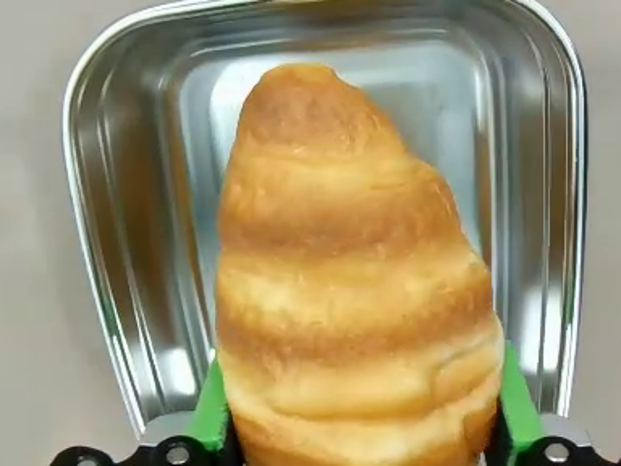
Q1. quick q: pixel (167,338) under 8 centimetres from the cam? True or false?
A1. False

Q2. which one closer to camera, the croissant at (348,309) or pixel (524,117)?
A2. Pretty sure it's the croissant at (348,309).

Q3. Can you measure pixel (13,413) to the croissant at (348,309)?
A3. Estimated: 21.3 centimetres.

Q4. how far is pixel (524,117) from pixel (343,173) in real life
A4. It's about 8.8 centimetres.

